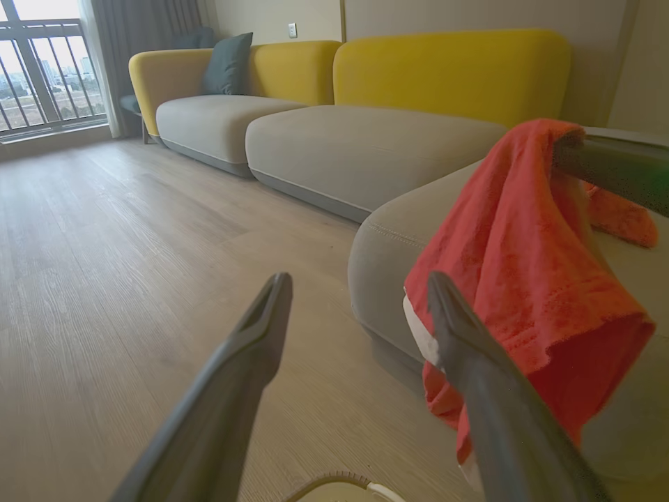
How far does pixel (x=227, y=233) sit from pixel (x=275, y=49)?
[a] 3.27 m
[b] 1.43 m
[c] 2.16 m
[b] 1.43 m

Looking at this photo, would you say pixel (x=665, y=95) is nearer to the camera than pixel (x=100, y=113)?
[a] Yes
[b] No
[a] Yes

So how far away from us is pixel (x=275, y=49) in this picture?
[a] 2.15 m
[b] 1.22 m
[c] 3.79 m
[a] 2.15 m

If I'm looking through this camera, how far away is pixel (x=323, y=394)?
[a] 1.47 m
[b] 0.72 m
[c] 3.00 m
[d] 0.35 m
[b] 0.72 m

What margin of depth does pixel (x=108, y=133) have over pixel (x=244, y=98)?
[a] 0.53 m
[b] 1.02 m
[b] 1.02 m

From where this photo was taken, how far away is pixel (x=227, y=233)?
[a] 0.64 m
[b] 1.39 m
[b] 1.39 m

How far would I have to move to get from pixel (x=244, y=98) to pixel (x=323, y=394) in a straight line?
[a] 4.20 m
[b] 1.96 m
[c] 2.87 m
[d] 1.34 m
[b] 1.96 m

